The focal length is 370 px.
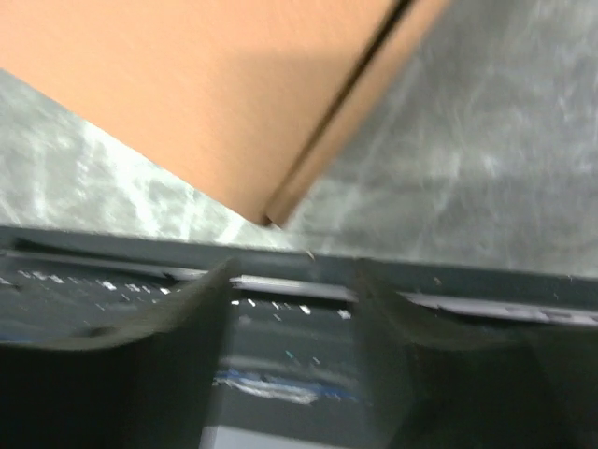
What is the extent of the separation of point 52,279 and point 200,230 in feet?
0.404

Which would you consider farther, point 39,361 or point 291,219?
point 291,219

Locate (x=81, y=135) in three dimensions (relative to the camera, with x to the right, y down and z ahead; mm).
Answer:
(-113, -44, 183)

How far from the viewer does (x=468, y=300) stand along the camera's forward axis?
6.94 inches

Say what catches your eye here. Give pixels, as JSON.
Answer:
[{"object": "box", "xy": [206, 84]}]

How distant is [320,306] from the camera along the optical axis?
19.7 centimetres

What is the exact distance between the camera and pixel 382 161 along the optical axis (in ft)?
0.506

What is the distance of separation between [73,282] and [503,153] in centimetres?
25.4

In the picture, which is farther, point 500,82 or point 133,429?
point 500,82

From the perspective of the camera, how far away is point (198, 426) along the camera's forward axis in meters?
0.090

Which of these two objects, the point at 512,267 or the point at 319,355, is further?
the point at 319,355

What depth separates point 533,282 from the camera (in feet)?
0.538

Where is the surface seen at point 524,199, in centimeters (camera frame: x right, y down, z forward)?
(8.9, -0.9, 14.8)

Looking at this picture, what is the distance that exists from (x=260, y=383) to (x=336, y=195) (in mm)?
141

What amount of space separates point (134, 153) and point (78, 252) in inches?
3.39

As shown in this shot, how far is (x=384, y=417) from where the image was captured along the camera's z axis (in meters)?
0.076

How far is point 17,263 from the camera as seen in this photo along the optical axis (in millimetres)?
239

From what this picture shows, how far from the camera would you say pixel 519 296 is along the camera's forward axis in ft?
0.555
